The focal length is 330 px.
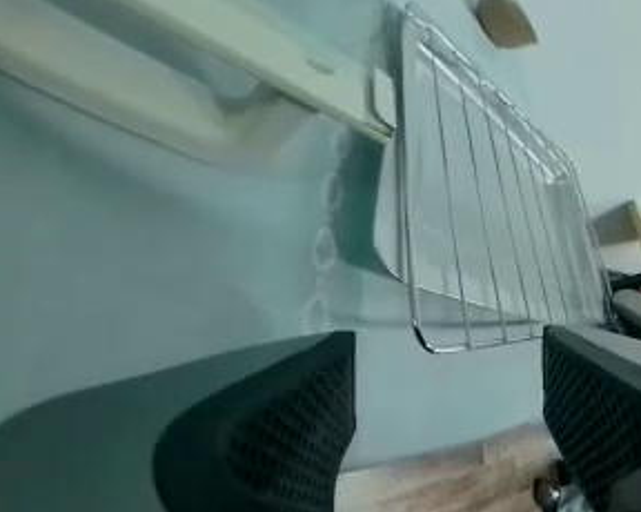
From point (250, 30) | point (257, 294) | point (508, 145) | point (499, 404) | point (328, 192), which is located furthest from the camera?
point (508, 145)

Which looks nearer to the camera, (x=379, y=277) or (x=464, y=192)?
(x=379, y=277)

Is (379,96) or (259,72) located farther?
(379,96)

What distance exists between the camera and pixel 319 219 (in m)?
0.14

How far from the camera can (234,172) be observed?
12.4 cm

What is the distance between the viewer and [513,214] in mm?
244

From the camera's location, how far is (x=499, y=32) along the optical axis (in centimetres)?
31.8

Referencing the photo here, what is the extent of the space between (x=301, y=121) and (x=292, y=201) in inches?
1.63

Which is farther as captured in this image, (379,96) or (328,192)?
(328,192)

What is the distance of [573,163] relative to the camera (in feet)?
2.76

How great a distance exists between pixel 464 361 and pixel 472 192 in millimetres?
113

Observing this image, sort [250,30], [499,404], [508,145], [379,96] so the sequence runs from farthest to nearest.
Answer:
[508,145]
[499,404]
[379,96]
[250,30]

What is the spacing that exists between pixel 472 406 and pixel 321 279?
0.11 m

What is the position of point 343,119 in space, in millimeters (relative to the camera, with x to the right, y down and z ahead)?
(5, -38, 91)

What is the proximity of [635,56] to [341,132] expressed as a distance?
32.77 inches

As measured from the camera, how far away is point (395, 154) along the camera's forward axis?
148 mm

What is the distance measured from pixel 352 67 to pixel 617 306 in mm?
361

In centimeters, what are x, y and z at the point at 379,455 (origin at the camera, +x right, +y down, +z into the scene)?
(1.8, 7.8, 13.0)

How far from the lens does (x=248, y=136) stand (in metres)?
0.11

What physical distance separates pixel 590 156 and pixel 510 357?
99.6cm

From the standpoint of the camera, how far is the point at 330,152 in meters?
0.15

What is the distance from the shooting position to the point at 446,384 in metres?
0.16

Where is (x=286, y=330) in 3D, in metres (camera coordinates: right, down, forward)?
(-0.012, 0.025, 0.124)
